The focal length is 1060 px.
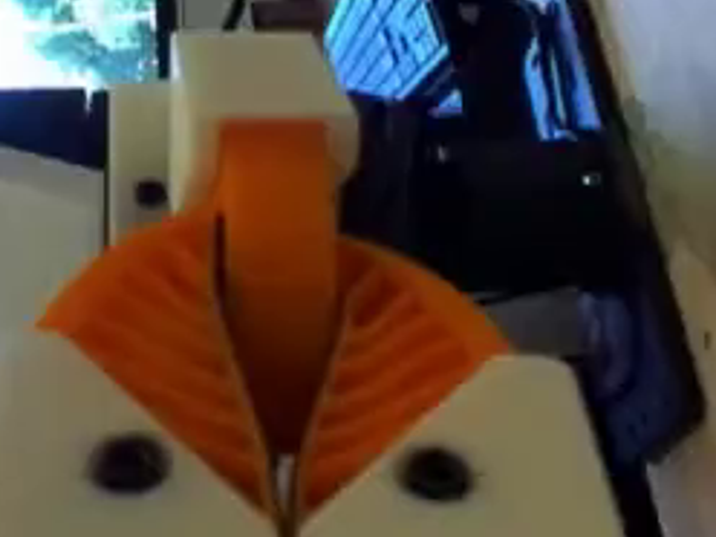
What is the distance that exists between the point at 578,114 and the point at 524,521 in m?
0.343

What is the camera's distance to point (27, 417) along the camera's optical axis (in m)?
0.147

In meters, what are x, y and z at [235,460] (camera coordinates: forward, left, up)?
(0.150, 0.017, -0.027)

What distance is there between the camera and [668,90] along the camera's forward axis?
400 millimetres

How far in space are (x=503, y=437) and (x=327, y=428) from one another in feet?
0.084

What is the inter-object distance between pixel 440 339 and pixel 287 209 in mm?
34

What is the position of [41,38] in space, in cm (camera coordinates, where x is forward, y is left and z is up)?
(317.2, 98.4, 71.3)

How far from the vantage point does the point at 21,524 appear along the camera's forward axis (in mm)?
132

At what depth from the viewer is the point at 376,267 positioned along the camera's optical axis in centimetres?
18.1

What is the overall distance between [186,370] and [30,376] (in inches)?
0.92

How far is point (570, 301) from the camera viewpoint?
0.480 metres

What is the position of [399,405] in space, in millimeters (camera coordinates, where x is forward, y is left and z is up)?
(162, -6, -20)

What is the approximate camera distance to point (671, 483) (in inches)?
17.14

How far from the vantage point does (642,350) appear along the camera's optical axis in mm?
421

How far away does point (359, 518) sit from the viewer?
0.140m

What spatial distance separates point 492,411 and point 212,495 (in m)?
0.043

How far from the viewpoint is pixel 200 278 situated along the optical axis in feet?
0.569

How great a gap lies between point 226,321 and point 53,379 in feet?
0.107
